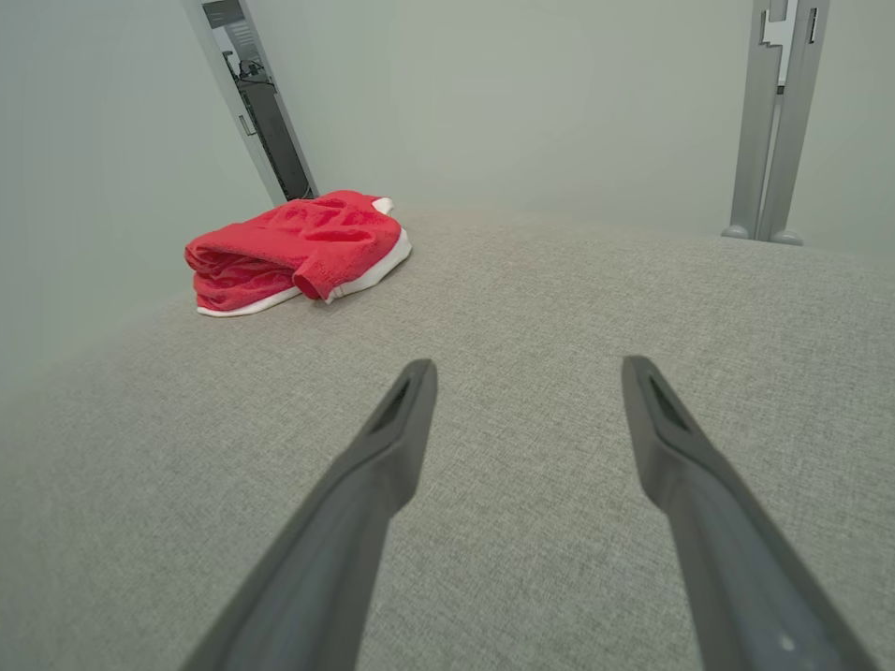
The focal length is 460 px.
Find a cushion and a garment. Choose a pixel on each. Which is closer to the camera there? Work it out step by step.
Cushion: at (569, 308), depth ≈ 30.4 cm
Garment: at (296, 248), depth ≈ 36.7 cm
Compare the depths: 30.4 < 36.7
Closer: cushion
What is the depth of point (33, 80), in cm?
60.4
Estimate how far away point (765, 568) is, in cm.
6.1
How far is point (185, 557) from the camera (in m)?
0.21
